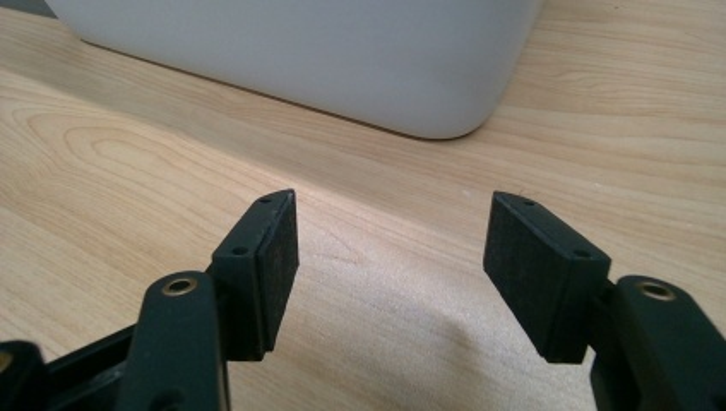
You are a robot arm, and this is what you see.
[request] The point at (305, 166) is how far from the camera, in meters?
[reply] The camera is 0.17m from the point at (305, 166).
[request] The point at (601, 125) is how far from the camera, in meters?
[reply] The camera is 0.18m from the point at (601, 125).
[request] The point at (315, 168) is how far from the camera, in meters?
[reply] The camera is 0.17m from the point at (315, 168).
